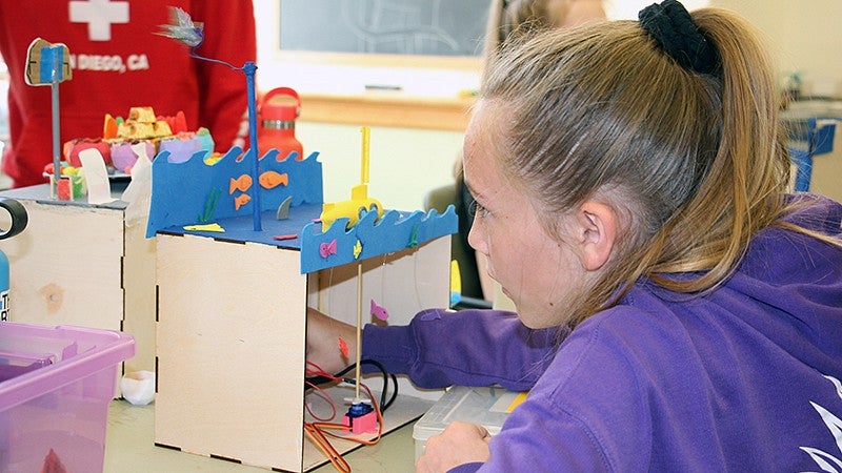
Q1. quick q: the plastic bottle at (279,123) under 100 centimetres from the cam?
A1. No

Q2. Length of the straight line joining the blue vertical rod at (252,137) and the white paper at (96,177)? Give it in centimetres. Roughly is fine. Say it as you would aloud.
A2. Nineteen centimetres

Q3. The white paper at (96,177) — depth? Give it in centimetres. Roughly is fine. Say it as you would aloud.
A3. One hundred fifty-nine centimetres

Q4. Could you work out the distance between the plastic bottle at (279,123) and the clear plastic container at (465,411)? Give it in centimetres. Roughly is fine. Say it as you would aloud.
A4. Forty-six centimetres

Q5. What's the distance from my viewpoint to the blue vertical rod at (252,137)? Give it in centimetres. Roughly is fine. Say it as you would aloud.
A5. One hundred fifty-two centimetres

Q6. what's the real distance the spot at (169,310) to the spot at (518,189)
Give it in centimetres. Roughly is fine. Say it as you would aloud.
A6. Forty-two centimetres

Q7. Roughly how far is the spot at (95,248) from the spot at (333,232) in the actual scene? Give it in centimetres. Roughly is fine. Say it as you would aloud.
A7. Twenty-nine centimetres

Q8. Could you estimate how far the spot at (333,232) is from the camera? Give it in centimetres. Roughly is fine. Say it as you would aloud.
A8. One hundred forty-four centimetres

